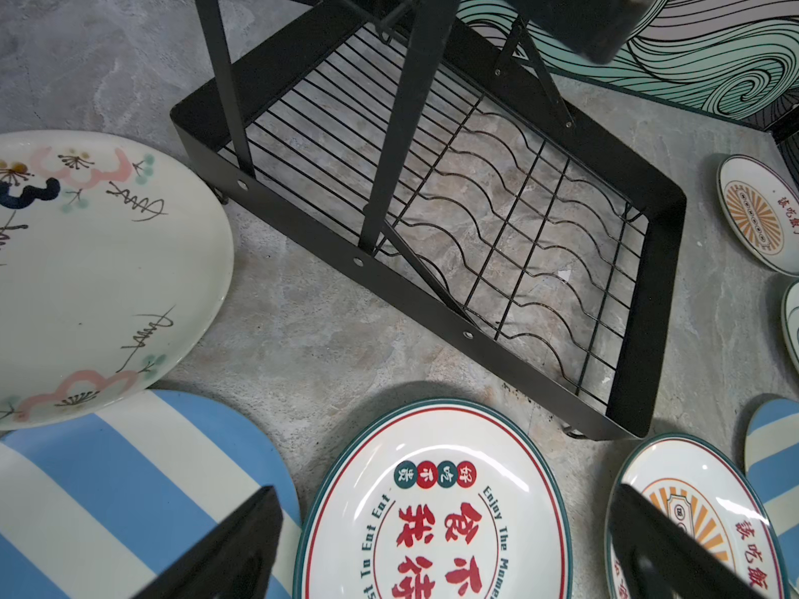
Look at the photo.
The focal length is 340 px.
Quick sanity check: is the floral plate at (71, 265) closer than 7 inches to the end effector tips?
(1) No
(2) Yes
(1) No

